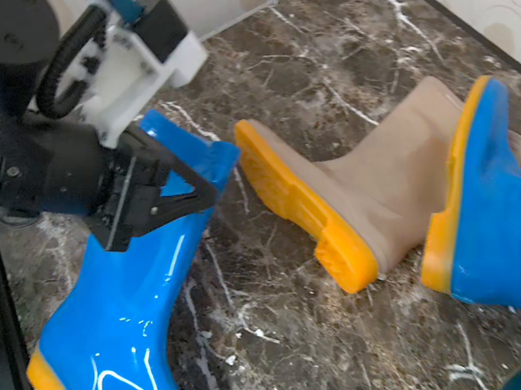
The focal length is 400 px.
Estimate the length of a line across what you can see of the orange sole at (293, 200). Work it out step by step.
True size ≈ 22.0 cm
Edges: (235, 136), (369, 282)
Size in pixels = √((369 - 235)² + (282 - 136)²) = 198 px
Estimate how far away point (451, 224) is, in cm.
38.3
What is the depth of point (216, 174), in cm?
34.3
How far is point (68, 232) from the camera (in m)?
0.510
